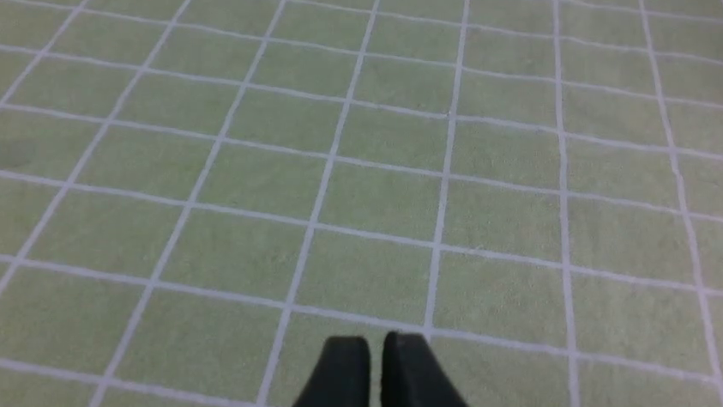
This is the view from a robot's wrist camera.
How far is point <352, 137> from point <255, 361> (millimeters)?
119
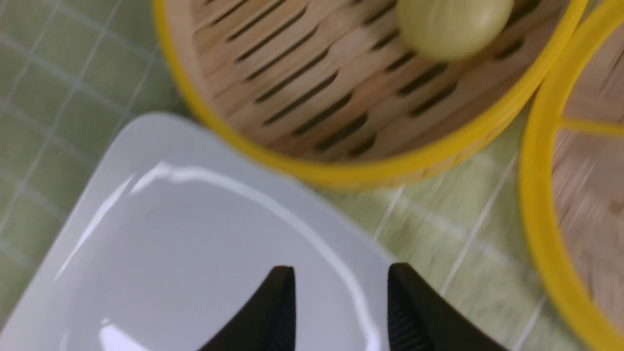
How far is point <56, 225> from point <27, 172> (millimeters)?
53
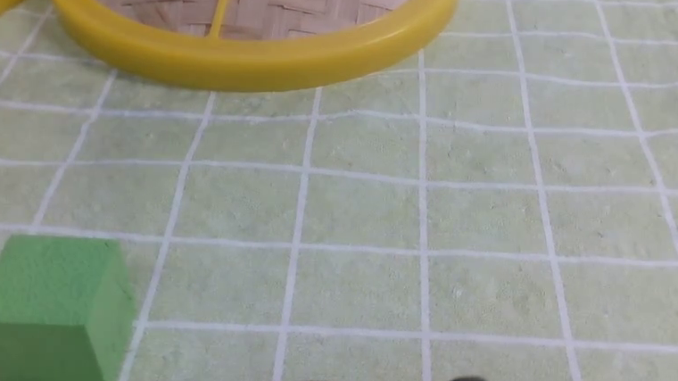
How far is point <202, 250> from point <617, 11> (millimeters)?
272
